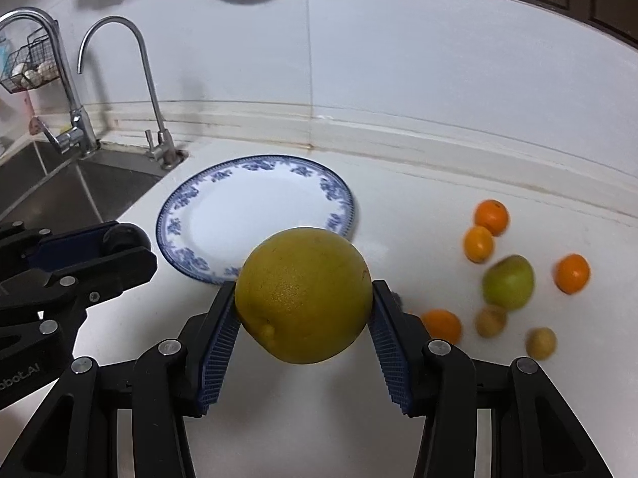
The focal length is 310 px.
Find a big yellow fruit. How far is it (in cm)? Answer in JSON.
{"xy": [303, 292], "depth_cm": 9.2}
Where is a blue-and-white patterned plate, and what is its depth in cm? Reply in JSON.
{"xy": [232, 205], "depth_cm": 35.6}
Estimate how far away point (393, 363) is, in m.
0.078
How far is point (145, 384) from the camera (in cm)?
5.9
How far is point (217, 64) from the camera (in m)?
0.452
